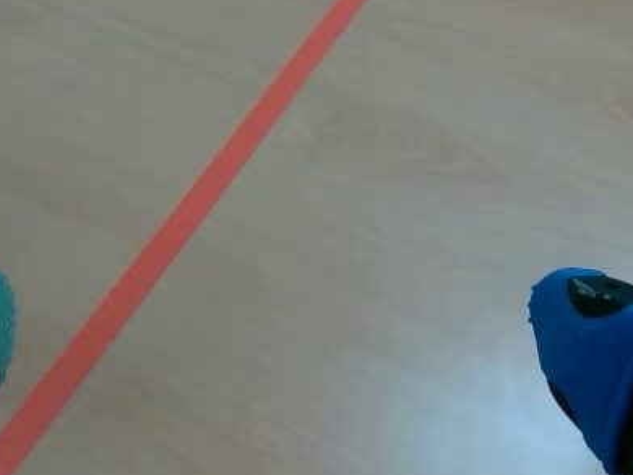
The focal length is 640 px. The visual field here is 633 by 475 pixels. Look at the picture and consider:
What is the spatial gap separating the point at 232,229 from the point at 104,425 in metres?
0.136

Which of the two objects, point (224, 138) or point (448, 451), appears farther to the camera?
point (224, 138)

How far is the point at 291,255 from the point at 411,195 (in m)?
0.088

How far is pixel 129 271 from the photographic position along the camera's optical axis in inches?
14.77

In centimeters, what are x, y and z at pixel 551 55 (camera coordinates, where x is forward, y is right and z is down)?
(48.0, 17.6, -13.6)

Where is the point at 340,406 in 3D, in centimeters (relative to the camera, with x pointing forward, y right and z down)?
(32.9, 1.2, 8.9)

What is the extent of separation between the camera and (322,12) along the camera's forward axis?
50.8cm

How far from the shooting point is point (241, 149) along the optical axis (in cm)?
42.7

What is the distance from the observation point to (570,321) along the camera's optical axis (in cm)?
10.0

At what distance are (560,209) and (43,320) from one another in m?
0.318

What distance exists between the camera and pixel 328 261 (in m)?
0.379

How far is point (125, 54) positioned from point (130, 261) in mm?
184

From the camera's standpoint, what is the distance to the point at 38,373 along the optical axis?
13.35 inches

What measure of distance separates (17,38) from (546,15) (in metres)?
0.409

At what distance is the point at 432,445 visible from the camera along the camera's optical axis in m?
0.317

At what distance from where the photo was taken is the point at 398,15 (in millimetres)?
505

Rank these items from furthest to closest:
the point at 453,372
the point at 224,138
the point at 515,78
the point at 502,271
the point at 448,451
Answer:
the point at 515,78, the point at 224,138, the point at 502,271, the point at 453,372, the point at 448,451

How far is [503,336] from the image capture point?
351 mm

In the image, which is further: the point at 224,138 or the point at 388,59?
the point at 388,59

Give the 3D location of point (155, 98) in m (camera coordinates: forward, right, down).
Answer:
(0.454, -0.113, -0.097)

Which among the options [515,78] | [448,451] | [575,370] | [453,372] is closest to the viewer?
[575,370]

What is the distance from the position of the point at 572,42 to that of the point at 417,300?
0.861 ft

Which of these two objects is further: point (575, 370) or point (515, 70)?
point (515, 70)
